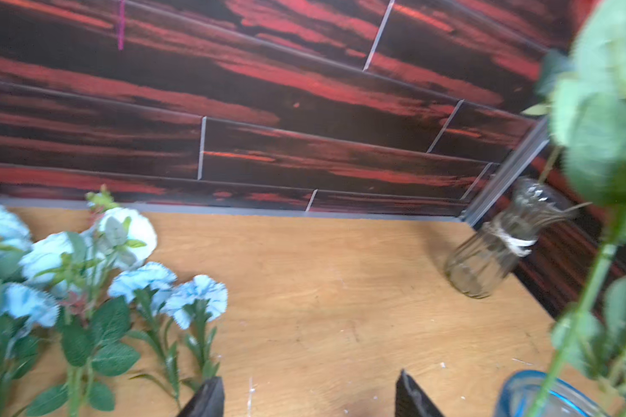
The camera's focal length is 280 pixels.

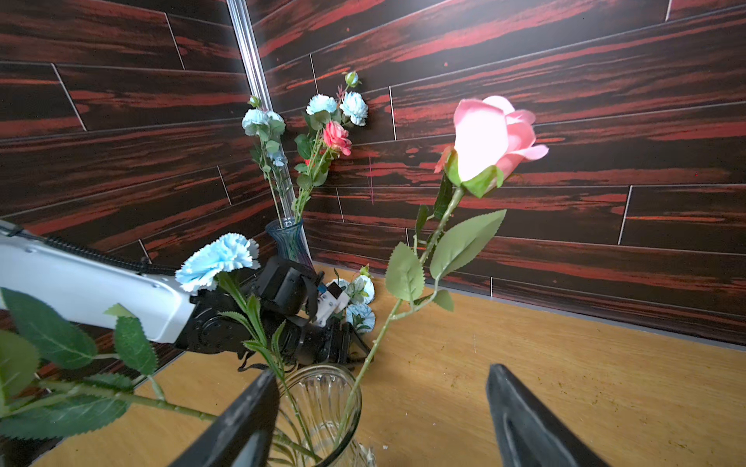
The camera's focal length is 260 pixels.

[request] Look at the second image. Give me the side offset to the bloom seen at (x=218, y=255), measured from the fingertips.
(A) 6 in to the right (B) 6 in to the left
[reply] B
